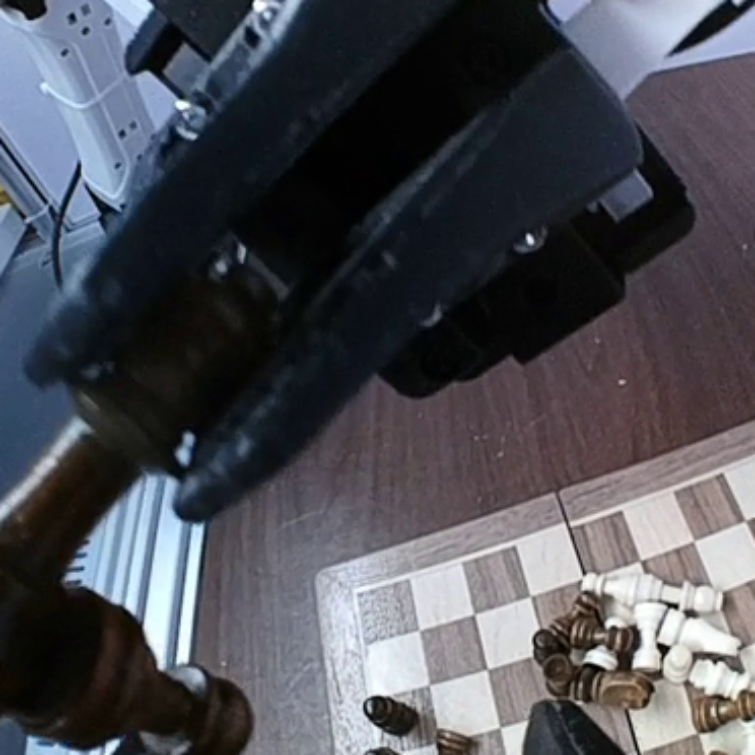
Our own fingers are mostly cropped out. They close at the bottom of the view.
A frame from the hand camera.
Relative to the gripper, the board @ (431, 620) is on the right.
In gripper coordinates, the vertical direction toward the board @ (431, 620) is down.
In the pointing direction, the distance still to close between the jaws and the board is 19.6 centimeters.
